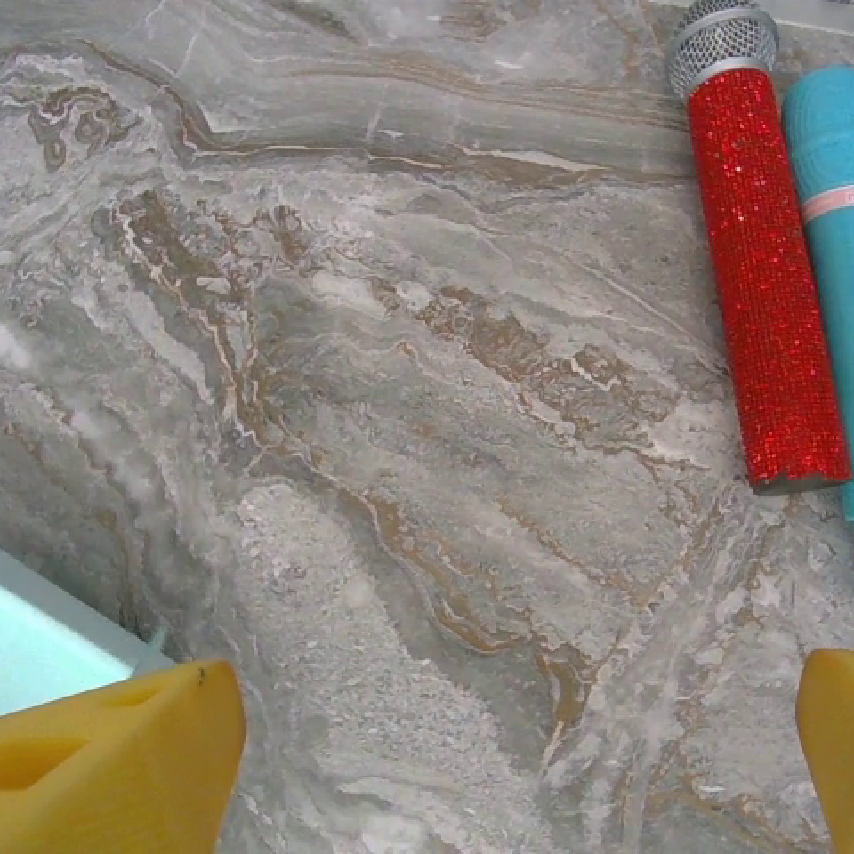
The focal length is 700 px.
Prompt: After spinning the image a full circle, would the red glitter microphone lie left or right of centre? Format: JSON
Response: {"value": "right"}

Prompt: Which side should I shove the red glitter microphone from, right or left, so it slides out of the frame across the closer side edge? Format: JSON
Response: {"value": "left"}

